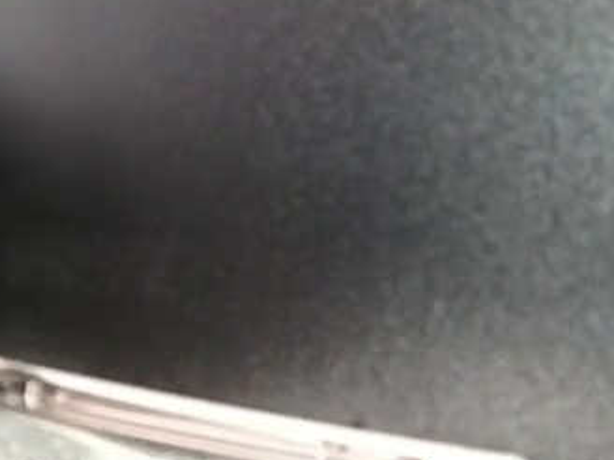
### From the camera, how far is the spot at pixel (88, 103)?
15.0 cm

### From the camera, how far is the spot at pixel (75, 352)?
14.6 cm

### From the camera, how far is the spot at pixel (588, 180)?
11.1 cm

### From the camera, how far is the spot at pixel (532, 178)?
11.4 cm

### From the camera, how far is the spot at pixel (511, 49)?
11.6 cm

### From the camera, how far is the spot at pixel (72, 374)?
14.6 cm

